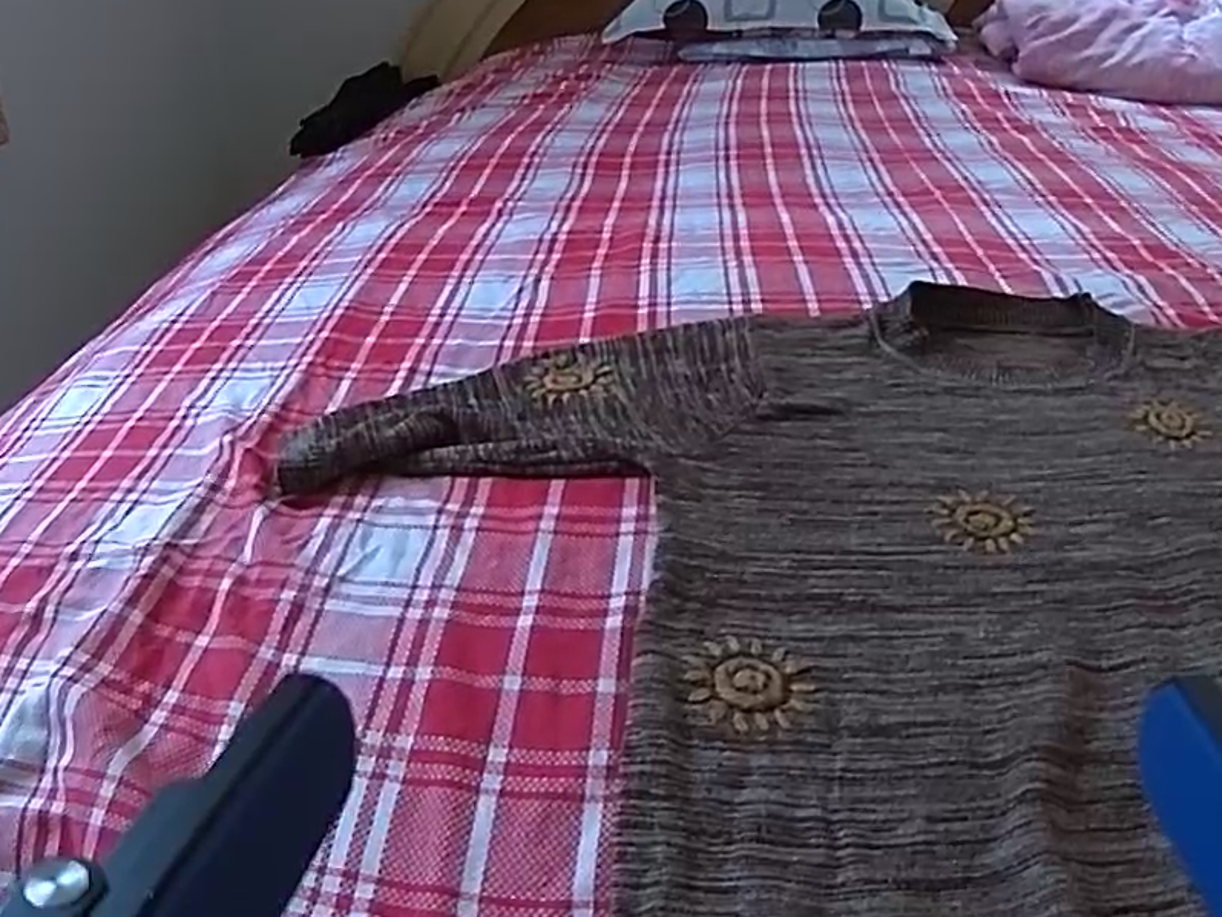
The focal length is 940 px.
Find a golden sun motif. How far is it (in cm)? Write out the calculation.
Pixel: (747, 686)
Edge pixels: (686, 687), (814, 687)
Size in pixels = 814 - 686 = 128 px
Actual size ≈ 5.1 cm
Depth = focal length * actual size / size in pixels = 940 * 5.1 / 128 = 37.5 cm
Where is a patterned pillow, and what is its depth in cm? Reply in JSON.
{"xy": [831, 2], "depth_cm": 155.8}
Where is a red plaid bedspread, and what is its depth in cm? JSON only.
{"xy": [57, 638], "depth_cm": 36.7}
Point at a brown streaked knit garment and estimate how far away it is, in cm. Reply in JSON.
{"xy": [951, 520], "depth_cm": 46.0}
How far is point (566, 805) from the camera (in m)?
0.319
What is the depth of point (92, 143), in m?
1.481
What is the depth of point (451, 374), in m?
0.615
